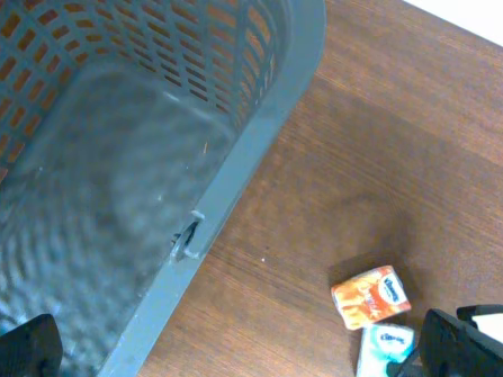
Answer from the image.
**Question:** Would moving the gripper 30 cm in its pointing direction leave it still before the grey basket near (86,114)?
**Answer:** yes

**Question:** what's the side-to-side gap from the fingers to the grey basket
Tell me briefly.
**Answer:** About 19.6 cm to the left.

